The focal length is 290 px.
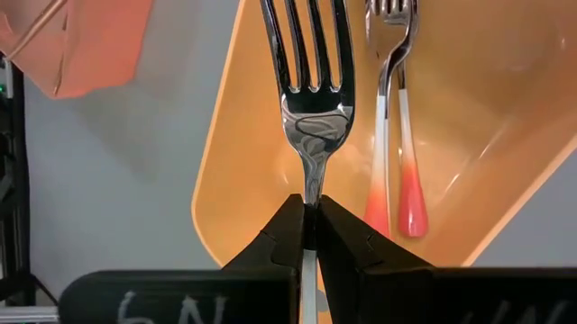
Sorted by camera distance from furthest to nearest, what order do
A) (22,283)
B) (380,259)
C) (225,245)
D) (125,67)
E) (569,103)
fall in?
1. (22,283)
2. (125,67)
3. (225,245)
4. (569,103)
5. (380,259)

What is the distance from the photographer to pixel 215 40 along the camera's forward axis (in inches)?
9.15

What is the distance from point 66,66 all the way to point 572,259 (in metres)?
0.363

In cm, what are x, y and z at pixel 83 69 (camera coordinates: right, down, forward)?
(-16.5, -7.4, 23.7)

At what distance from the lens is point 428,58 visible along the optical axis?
164 millimetres

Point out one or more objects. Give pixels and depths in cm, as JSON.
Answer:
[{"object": "orange-handled fork", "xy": [311, 100], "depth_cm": 9.5}, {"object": "orange handle", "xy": [380, 171], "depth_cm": 18.4}]

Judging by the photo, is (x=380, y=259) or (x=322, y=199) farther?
(x=322, y=199)

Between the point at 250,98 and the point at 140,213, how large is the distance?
267 millimetres

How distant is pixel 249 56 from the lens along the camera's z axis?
13.8 cm

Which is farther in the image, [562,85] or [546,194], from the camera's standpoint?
[546,194]

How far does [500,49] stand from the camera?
5.80 inches

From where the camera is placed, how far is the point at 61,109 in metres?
0.368

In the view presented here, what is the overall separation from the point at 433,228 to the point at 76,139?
1.349 feet

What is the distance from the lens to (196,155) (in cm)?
27.8

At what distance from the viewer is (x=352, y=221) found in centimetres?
8.5

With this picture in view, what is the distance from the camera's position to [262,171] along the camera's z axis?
0.206 meters

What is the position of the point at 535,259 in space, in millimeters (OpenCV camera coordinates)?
(146, 59, 171)
